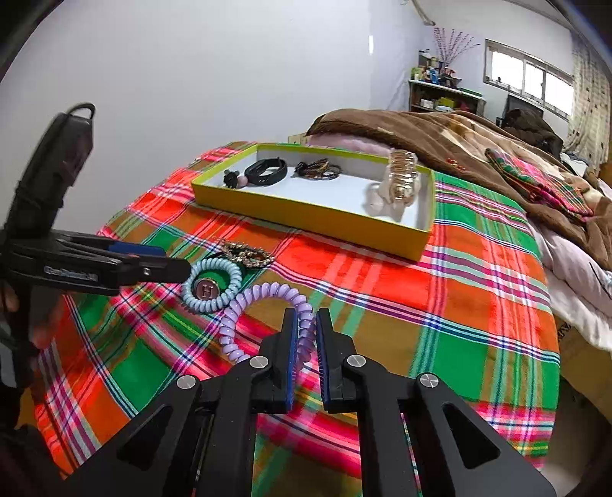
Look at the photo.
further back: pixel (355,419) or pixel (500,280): pixel (500,280)
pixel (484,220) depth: 23.0cm
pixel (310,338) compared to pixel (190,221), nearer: pixel (310,338)
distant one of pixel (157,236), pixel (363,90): pixel (363,90)
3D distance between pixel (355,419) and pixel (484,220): 27.1cm
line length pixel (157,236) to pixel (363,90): 172.2cm
